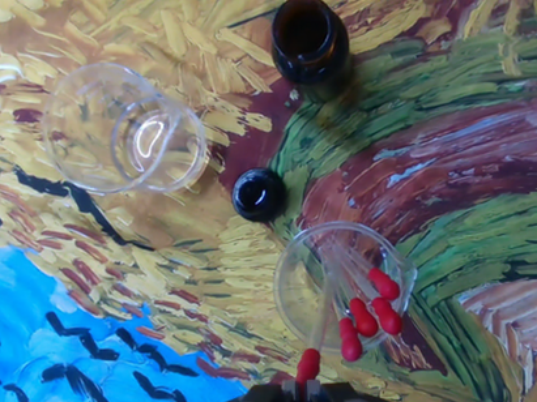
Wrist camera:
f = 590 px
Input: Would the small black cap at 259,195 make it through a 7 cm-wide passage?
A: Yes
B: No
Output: A
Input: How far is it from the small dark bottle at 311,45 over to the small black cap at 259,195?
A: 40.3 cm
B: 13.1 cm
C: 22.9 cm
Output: B
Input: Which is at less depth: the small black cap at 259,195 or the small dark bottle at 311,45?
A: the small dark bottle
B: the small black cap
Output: A
